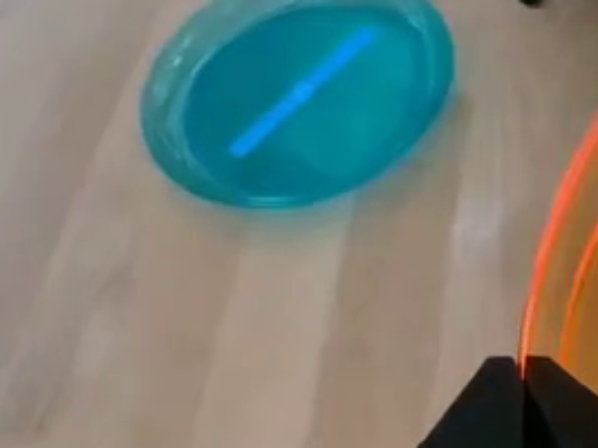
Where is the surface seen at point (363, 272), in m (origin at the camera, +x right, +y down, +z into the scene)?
(0.028, 0.021, 0.312)

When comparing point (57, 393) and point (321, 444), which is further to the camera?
point (57, 393)

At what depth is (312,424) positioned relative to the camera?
0.919 feet

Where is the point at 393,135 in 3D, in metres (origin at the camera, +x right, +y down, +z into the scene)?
(0.046, -0.042, 0.348)

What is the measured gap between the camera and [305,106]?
1.236 ft

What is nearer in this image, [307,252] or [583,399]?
[583,399]

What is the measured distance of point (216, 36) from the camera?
418mm

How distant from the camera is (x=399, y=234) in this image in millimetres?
318

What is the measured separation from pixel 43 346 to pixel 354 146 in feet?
0.540

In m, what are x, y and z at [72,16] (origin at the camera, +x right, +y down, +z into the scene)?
(-0.129, -0.121, 0.471)

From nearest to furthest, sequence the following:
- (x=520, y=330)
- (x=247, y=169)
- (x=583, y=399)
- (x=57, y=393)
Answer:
(x=583, y=399) < (x=520, y=330) < (x=57, y=393) < (x=247, y=169)

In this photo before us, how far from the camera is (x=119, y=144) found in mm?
400

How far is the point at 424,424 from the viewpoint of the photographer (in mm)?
266

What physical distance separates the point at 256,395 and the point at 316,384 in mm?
25

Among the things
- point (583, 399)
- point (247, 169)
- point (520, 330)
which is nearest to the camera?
point (583, 399)

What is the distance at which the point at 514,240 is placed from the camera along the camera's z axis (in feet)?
0.978

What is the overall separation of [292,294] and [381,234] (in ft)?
0.154

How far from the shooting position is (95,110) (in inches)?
16.54

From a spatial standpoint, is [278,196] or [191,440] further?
[278,196]

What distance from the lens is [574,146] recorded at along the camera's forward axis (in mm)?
315

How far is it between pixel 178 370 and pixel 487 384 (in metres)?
0.238

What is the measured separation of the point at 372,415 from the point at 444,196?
0.105 meters

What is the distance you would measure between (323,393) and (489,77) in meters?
0.176
